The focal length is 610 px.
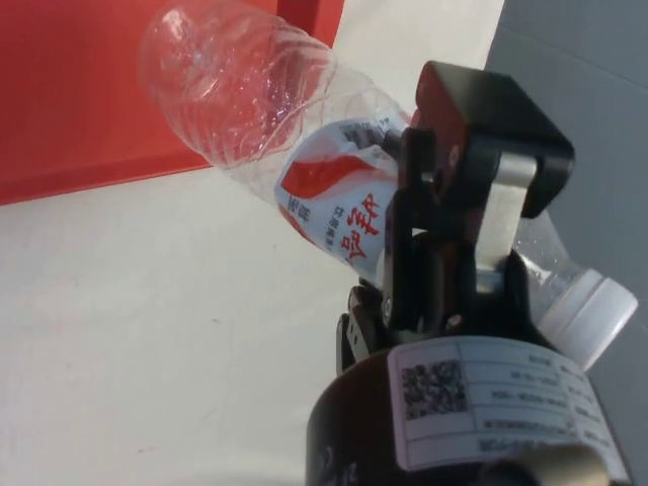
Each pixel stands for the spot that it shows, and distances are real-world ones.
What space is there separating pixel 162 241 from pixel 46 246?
8.6cm

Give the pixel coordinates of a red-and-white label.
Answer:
(338, 207)

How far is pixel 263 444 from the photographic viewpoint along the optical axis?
29.53 inches

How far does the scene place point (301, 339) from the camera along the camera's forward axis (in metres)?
0.672

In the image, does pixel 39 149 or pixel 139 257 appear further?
pixel 139 257

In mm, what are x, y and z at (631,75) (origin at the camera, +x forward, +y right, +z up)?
(1118, 549, 322)

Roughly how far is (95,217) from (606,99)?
1055 millimetres

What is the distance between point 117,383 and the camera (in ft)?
1.766

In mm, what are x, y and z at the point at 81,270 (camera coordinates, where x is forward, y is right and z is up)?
(451, -178, -12)

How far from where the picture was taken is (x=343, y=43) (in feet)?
1.566

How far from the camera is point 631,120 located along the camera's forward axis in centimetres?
115.2

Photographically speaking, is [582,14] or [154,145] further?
[582,14]

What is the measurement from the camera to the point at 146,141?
1.372 ft

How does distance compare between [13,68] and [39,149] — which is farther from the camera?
[39,149]

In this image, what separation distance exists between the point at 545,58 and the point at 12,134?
3.774 feet

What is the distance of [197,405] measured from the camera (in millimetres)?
626

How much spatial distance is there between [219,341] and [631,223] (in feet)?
3.085

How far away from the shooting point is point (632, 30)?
3.577 feet
